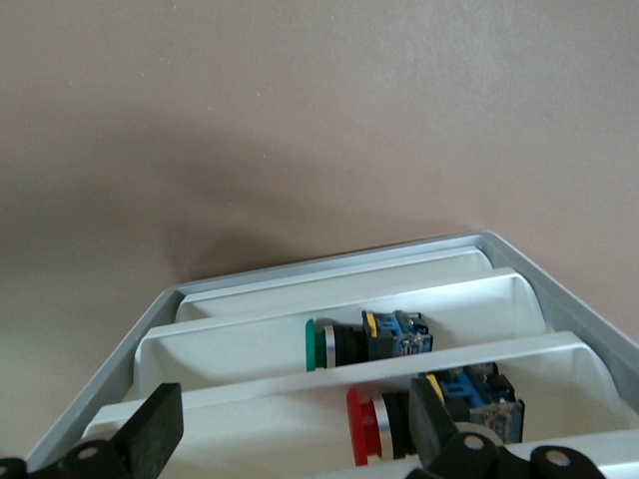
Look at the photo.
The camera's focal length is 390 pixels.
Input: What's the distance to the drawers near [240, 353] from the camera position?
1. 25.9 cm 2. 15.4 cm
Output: 1. 25.9 cm
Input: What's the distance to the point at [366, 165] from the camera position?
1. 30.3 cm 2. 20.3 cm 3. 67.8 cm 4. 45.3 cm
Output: 1. 30.3 cm
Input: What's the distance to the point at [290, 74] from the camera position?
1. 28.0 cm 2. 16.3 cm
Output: 1. 28.0 cm
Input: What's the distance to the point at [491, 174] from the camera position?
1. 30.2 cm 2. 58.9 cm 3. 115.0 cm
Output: 1. 30.2 cm
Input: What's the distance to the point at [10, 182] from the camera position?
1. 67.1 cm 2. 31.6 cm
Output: 2. 31.6 cm
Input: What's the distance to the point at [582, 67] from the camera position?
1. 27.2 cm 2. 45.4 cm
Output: 1. 27.2 cm
